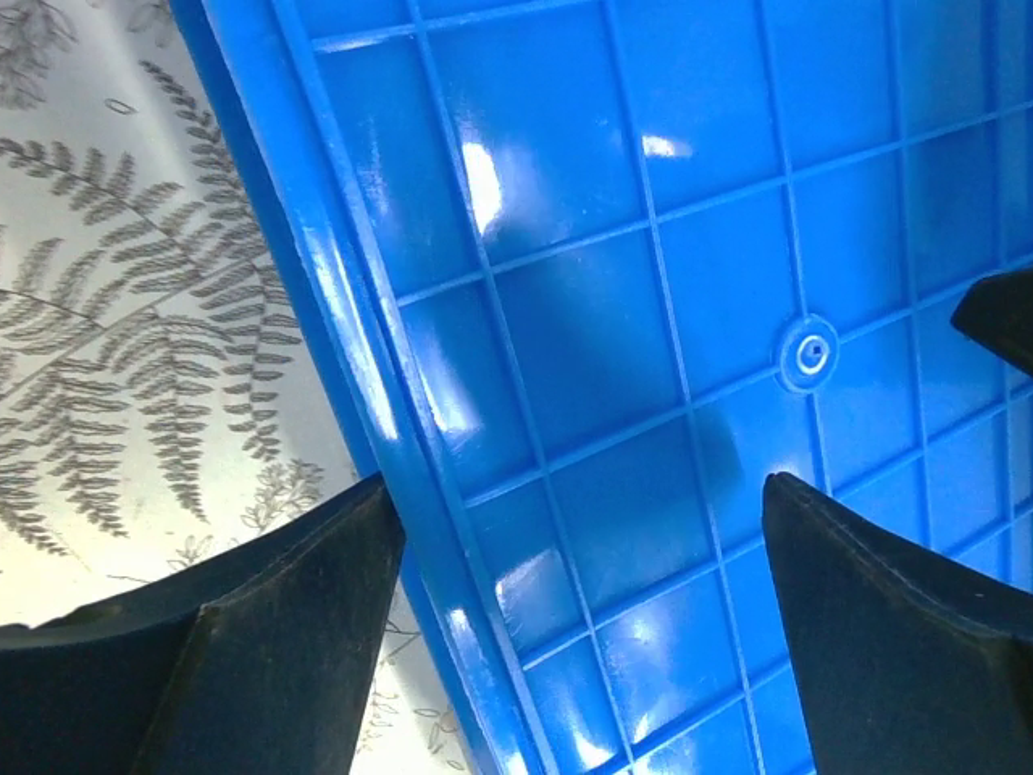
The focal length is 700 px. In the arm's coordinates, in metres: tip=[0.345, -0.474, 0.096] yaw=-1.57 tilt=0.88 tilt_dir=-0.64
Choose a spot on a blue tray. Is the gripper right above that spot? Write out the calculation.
Blue tray: pixel (639, 217)
Going straight down, the gripper lands at: (589, 482)
Error right in the picture ≈ 0.005 m
Error up in the picture ≈ 0.055 m
Picture right, in the arm's axes = (cos(yaw), sin(yaw)) = (cos(-1.57), sin(-1.57)) = (0.001, -1.000)
Picture up, in the arm's axes = (-sin(yaw), cos(yaw)) = (1.000, 0.001)
Move = error right × picture right + error up × picture up = 0.005 × (0.001, -1.000) + 0.055 × (1.000, 0.001) = (0.055, -0.005) m
New position = tip + move = (0.345, -0.474) + (0.055, -0.005) = (0.400, -0.479) m
Distance to move = √(0.055² + (-0.005)²) = 0.055 m
Lined up (within 0.02 m)? 0.055 ≥ 0.02, so no
